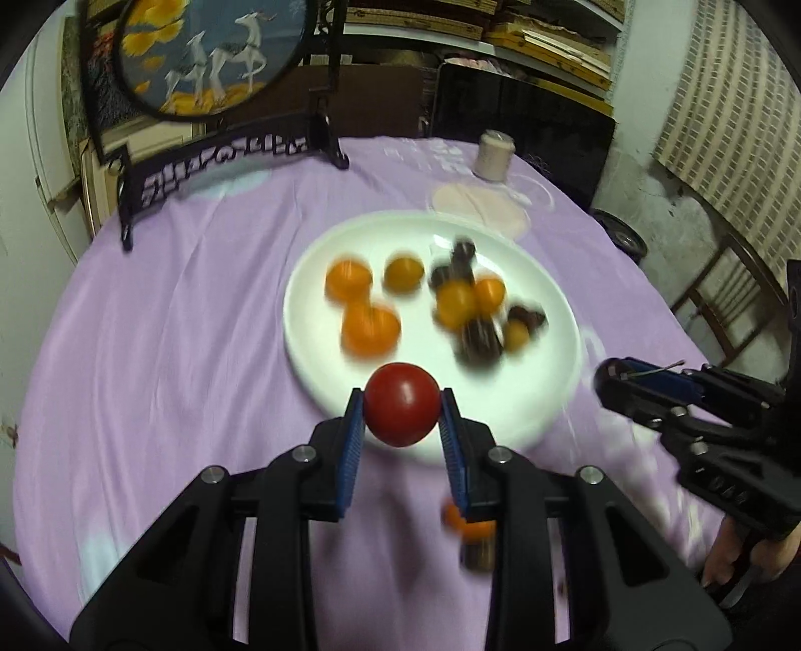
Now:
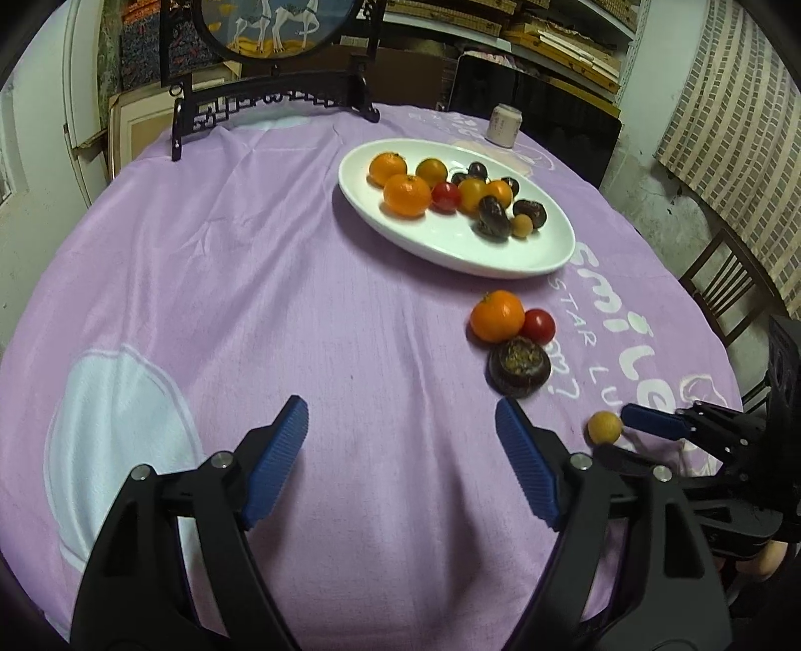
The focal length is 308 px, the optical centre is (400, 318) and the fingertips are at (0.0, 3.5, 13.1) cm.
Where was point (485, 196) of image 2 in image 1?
[470, 315]
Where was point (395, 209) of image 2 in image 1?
[357, 350]
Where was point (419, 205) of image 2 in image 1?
[385, 344]
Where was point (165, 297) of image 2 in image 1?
[135, 471]
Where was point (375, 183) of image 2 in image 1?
[334, 297]
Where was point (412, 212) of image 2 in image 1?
[377, 350]
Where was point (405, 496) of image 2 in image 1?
out of view
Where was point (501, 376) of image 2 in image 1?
[474, 568]
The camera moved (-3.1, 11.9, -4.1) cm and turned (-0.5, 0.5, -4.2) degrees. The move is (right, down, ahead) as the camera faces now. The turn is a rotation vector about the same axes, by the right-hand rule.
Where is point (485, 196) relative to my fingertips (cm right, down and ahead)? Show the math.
Same point in image 1: (470, 315)
Lens distortion: too large to triangulate
Depth by eye ≈ 29.3 cm
Right of the camera ≈ 8.8 cm
Down from the camera ≈ -12.6 cm
From the fingertips = (right, down, depth) - fingertips = (8.8, -12.6, 29.3) - (0.0, 3.5, 13.1) = (8.8, -16.1, 16.2) cm
Would the fingertips close on that exact spot? no
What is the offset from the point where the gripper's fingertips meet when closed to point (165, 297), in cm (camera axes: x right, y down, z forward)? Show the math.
Same point in image 1: (135, 471)
Lens distortion: too large to triangulate
Depth by eye ≈ 17.8 cm
Right of the camera ≈ -17.3 cm
Down from the camera ≈ -1.5 cm
From the fingertips = (right, down, depth) - fingertips = (-17.3, -1.5, 17.8) - (0.0, 3.5, 13.1) = (-17.3, -5.0, 4.7) cm
Would the fingertips close on that exact spot? no
